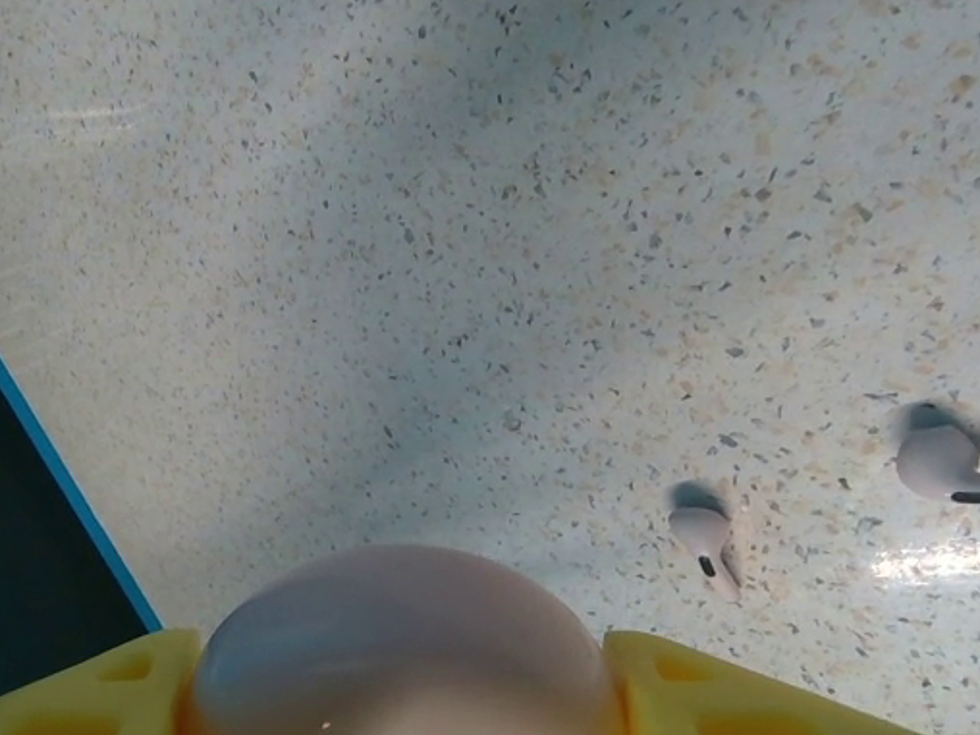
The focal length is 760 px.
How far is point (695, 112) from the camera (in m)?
0.176
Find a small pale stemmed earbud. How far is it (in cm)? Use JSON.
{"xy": [940, 456], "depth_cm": 16.4}
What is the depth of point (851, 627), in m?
0.204
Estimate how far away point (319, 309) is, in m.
0.301
